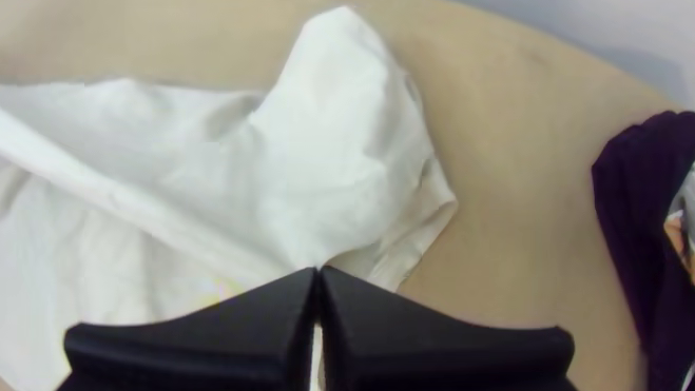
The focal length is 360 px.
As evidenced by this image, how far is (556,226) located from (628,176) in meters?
0.07

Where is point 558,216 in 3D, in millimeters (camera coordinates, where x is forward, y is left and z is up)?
(252, -167, -18)

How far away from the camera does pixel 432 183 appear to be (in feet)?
0.79

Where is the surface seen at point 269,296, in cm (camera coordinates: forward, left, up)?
(7.5, 1.7, -2.2)

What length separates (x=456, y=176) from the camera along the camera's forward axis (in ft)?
0.84

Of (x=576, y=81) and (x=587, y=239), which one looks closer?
(x=587, y=239)

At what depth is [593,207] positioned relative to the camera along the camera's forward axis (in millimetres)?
256

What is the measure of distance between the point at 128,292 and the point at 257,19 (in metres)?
0.25

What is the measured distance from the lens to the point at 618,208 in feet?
0.76

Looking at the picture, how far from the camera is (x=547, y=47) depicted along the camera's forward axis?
0.973 feet

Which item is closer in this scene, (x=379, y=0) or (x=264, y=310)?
(x=264, y=310)

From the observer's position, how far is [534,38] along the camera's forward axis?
0.30m

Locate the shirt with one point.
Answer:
(131, 204)

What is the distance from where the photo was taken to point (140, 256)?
0.23m

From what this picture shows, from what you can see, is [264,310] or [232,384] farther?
[264,310]

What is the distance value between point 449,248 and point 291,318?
0.648 feet

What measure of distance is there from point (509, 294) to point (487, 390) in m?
0.22

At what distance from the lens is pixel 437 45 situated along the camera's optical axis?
0.935 ft
